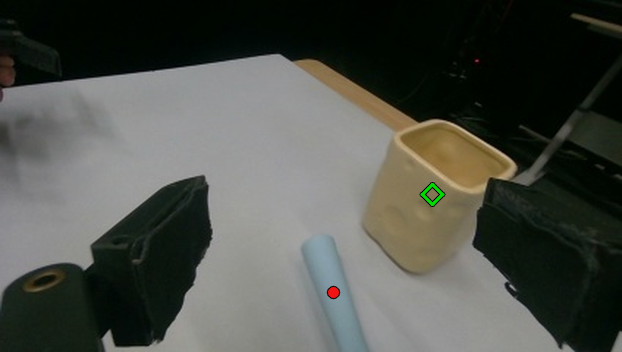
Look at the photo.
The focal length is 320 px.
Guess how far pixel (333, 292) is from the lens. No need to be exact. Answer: Approx. 0.25 metres
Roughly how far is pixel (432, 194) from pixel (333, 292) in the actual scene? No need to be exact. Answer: Approx. 0.11 metres
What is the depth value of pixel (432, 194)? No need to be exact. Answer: Approx. 0.24 metres
